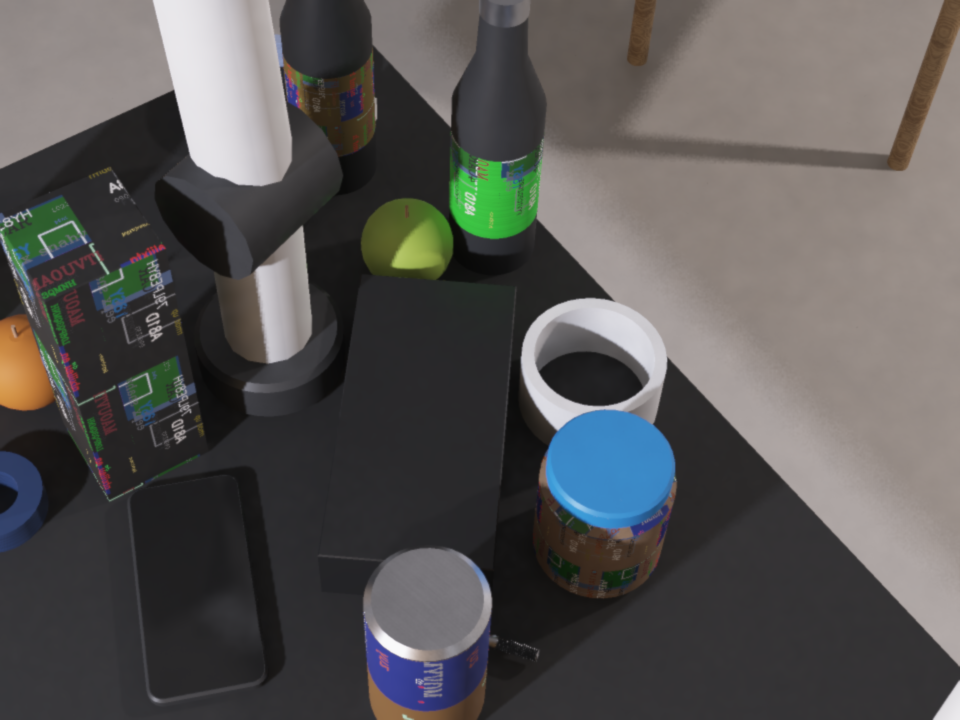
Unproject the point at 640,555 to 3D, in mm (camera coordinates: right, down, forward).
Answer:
(92, 112, 905)

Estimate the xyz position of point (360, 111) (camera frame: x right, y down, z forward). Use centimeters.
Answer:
(-8.1, -16.8, 106.5)

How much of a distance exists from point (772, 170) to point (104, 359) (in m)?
1.35

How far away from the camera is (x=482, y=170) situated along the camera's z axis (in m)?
1.00

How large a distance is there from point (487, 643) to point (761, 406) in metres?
1.06

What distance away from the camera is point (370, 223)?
3.432 feet

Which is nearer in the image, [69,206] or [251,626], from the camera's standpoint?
[69,206]

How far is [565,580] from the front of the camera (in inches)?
36.70

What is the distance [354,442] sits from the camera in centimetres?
94.8

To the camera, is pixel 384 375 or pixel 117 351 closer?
pixel 117 351

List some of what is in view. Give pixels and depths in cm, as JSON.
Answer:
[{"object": "bottle", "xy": [497, 145], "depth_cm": 97.7}, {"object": "jar", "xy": [603, 503], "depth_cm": 86.9}]

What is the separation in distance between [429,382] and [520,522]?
103 millimetres

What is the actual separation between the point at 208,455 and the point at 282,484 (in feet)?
0.17

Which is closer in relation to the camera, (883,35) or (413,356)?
(413,356)

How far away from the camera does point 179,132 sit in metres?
1.15

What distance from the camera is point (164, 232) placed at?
109.7 centimetres

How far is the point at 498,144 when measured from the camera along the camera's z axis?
97.7cm

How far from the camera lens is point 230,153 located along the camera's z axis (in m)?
0.84
